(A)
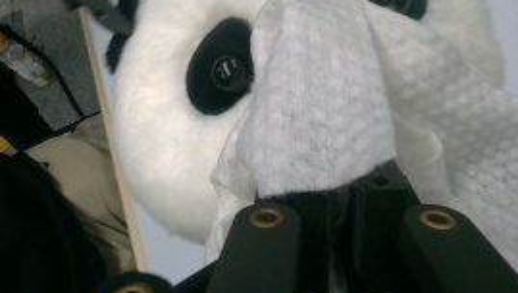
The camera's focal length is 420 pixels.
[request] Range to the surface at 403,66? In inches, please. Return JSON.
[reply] {"answer_in": 3.6}
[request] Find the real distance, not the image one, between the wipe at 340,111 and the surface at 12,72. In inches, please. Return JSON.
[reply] {"answer_in": 56.1}
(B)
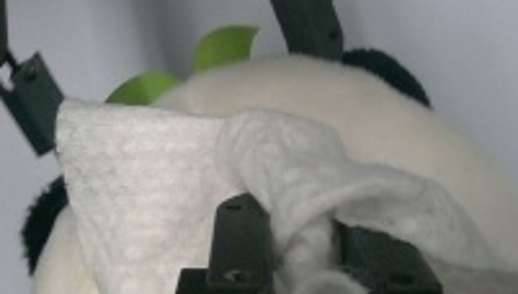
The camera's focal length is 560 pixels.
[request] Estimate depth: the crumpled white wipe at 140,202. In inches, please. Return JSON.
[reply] {"answer_in": 4.3}
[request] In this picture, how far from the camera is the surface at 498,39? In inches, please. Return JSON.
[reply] {"answer_in": 10.0}
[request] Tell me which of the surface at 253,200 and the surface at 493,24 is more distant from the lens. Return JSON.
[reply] {"answer": "surface at 493,24"}
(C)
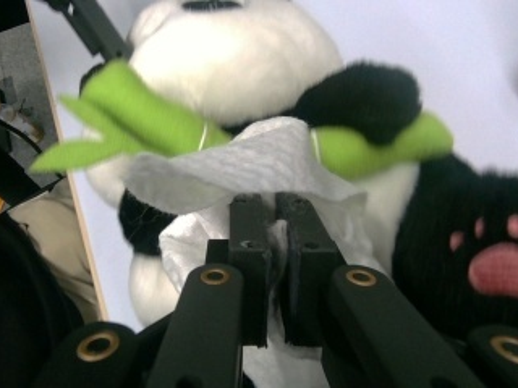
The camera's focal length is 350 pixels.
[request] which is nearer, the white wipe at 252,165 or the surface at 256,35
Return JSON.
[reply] {"answer": "white wipe at 252,165"}
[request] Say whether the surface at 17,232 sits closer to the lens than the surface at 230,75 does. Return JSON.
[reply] {"answer": false}
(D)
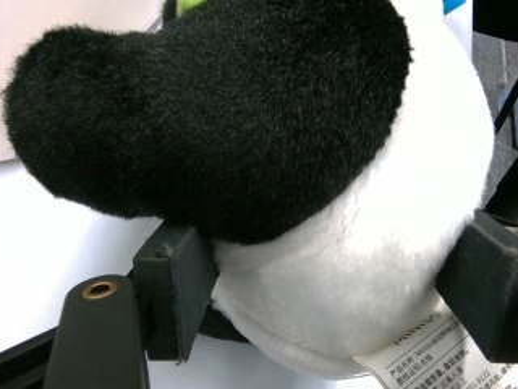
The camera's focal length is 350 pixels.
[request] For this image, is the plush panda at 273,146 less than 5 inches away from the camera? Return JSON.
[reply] {"answer": true}
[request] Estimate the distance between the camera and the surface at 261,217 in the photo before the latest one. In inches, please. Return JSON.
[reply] {"answer_in": 3.6}
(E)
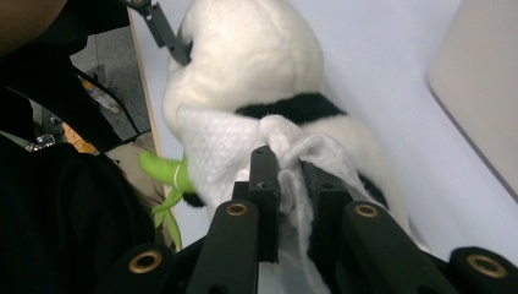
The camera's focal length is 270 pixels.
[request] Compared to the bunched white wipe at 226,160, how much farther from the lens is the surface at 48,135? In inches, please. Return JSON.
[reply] {"answer_in": 43.4}
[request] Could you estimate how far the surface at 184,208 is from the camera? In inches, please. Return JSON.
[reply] {"answer_in": 10.6}
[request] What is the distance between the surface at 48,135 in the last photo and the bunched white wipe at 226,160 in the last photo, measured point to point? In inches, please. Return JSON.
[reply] {"answer_in": 57.8}
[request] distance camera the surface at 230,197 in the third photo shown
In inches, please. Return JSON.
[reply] {"answer_in": 4.0}
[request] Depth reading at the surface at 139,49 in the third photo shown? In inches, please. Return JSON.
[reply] {"answer_in": 5.6}
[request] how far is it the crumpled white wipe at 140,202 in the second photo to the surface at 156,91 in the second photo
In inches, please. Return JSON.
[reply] {"answer_in": 3.0}
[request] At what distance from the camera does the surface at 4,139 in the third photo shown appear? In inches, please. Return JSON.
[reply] {"answer_in": 44.3}
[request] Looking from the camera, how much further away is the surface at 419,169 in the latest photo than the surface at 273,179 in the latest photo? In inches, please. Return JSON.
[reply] {"answer_in": 6.2}
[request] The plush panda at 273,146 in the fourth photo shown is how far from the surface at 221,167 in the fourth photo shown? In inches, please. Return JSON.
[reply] {"answer_in": 0.4}
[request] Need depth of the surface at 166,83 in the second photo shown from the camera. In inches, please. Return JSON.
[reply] {"answer_in": 7.1}
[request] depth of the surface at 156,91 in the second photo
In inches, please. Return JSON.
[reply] {"answer_in": 7.0}
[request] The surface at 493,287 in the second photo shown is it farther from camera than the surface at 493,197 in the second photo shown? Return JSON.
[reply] {"answer": false}
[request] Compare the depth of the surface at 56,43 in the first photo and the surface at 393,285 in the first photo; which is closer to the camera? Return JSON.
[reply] {"answer": "surface at 393,285 in the first photo"}
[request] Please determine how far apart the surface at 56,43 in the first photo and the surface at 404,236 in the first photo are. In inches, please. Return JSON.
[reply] {"answer_in": 57.5}
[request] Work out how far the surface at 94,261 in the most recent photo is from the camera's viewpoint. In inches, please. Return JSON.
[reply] {"answer_in": 12.1}
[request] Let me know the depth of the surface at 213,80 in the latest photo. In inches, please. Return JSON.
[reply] {"answer_in": 6.2}
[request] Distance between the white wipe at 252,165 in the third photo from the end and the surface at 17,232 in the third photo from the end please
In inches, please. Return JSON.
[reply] {"answer_in": 13.4}
